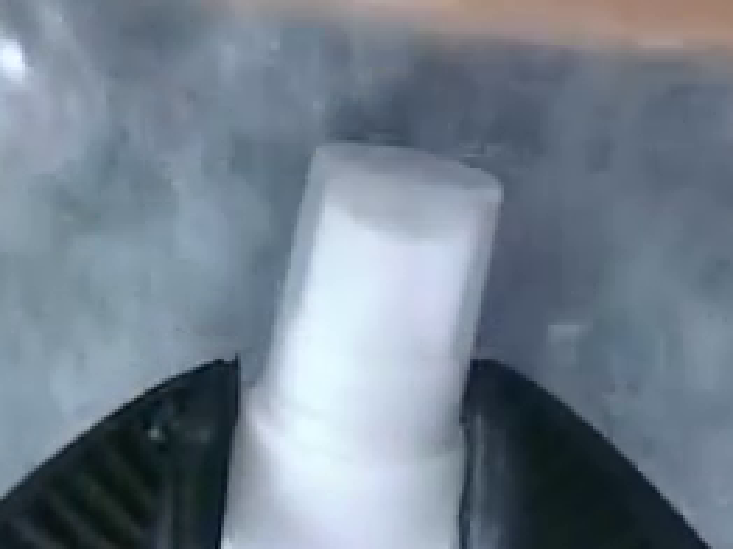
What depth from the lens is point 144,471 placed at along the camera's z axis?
113mm

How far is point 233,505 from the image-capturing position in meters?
0.12

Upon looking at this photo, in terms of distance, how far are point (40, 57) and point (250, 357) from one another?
3.7 cm

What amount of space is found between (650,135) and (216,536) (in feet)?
0.19

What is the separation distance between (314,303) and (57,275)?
0.101 feet

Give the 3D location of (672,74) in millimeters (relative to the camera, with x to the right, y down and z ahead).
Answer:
(29, -19, 120)

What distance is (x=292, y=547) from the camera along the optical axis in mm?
119

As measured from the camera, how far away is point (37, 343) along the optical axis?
13.2 centimetres

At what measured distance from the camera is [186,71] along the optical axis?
121 millimetres

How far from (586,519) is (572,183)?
0.112 ft

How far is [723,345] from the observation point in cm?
12.9

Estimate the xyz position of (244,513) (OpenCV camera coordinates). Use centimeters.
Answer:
(-1.1, 2.2, 12.1)

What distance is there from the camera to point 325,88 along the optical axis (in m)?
0.12

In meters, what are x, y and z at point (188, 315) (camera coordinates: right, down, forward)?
(-0.018, 0.004, 0.131)

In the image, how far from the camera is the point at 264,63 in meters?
0.12

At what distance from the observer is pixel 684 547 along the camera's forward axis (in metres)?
0.10

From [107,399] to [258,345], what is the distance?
0.02m

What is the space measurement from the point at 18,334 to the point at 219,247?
0.02m
